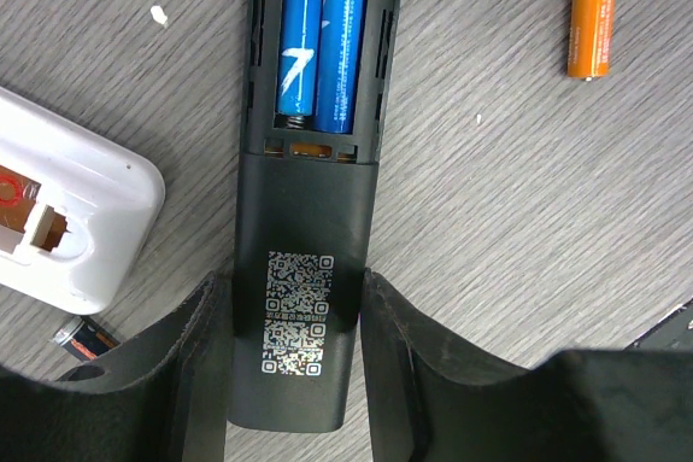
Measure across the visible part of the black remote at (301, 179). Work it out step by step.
Actual span ≈ 3.8 cm
Edges: (239, 176), (376, 184)
Span in the image = √((376 - 239)² + (184 - 176)²) = 137 px
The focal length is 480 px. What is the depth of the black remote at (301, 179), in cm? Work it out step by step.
Distance from the camera = focal length × actual span / span in the image = 480 × 3.8 / 137 = 13.3 cm
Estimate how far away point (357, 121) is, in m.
0.127
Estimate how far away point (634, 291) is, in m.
0.167
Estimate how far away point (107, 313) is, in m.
0.153
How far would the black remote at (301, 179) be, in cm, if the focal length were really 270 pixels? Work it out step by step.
Distance from the camera = focal length × actual span / span in the image = 270 × 3.8 / 137 = 7.5 cm
